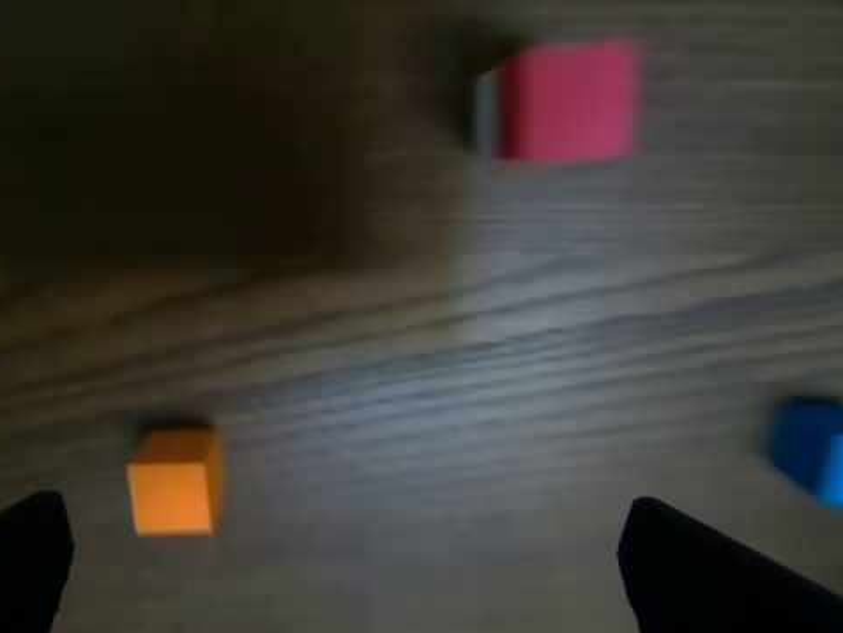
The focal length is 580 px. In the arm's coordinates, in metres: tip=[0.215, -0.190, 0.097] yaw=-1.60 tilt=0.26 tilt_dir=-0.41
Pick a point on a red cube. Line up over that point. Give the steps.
Red cube: pixel (561, 101)
Going straight down, the gripper lands at: (328, 353)
Error right in the image ≈ 0.056 m
Error up in the image ≈ 0.076 m
Image right, in the arm's axes = (cos(yaw), sin(yaw)) = (cos(-1.60), sin(-1.60)) = (-0.029, -1.000)
Image up, in the arm's axes = (-sin(yaw), cos(yaw)) = (1.000, -0.029)
Move = error right × image right + error up × image up = 0.056 × (-0.029, -1.000) + 0.076 × (1.000, -0.029) = (0.074, -0.058) m
Goal = tip + move = (0.215, -0.190) + (0.074, -0.058) = (0.289, -0.248) m
Distance to move = √(0.074² + (-0.058)²) = 0.094 m
Lined up before moving (within 0.02 m)? 0.094 ≥ 0.02, so no
